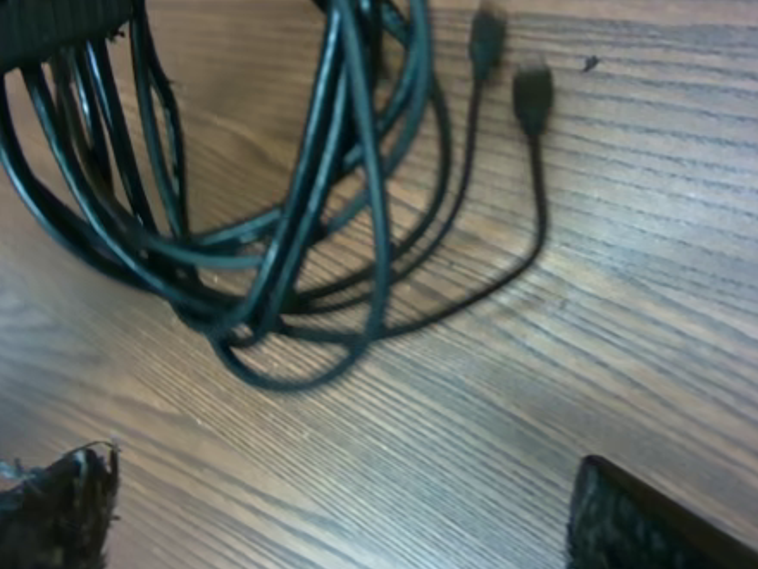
Operator: Sideways, where's the plug near [533, 87] compared to the fingertips?
a) 7.9 centimeters left
b) 7.9 centimeters right
Robot: b
Operator: How far should I advance the hand so its fingertips are level with the plug near [533, 87]?
a) 18.6 centimeters
b) 32.4 centimeters
Robot: a
